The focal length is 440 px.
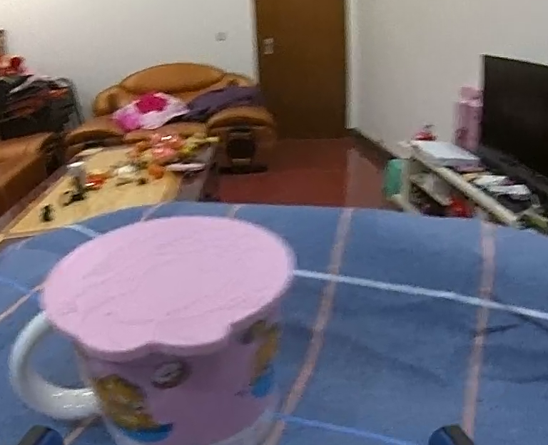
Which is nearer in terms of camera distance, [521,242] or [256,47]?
[521,242]

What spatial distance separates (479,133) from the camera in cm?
189.6

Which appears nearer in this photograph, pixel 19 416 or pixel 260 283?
pixel 260 283

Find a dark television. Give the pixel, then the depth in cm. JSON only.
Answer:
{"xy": [541, 124], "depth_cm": 143.6}

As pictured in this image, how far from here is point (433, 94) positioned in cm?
264.9

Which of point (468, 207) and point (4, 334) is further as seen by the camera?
point (468, 207)

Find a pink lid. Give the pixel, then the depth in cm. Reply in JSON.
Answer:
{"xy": [168, 286], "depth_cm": 15.6}

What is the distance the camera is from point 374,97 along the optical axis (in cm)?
369.6

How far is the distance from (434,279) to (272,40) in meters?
4.110

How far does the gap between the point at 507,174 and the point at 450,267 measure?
1.694 metres

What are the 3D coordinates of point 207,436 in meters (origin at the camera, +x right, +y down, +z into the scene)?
(-0.026, 0.084, 0.157)

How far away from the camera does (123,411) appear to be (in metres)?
0.150

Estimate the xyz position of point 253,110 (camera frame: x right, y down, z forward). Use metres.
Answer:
(-0.141, -0.838, 3.195)

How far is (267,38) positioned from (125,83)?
1370 millimetres

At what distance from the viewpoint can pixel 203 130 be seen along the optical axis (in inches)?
115.74

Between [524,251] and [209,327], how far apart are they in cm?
19.4

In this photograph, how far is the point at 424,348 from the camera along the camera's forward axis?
218 mm

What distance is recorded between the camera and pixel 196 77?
11.838 ft

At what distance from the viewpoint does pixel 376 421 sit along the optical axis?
0.621ft

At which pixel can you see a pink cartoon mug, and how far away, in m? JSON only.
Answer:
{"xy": [178, 375], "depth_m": 0.139}
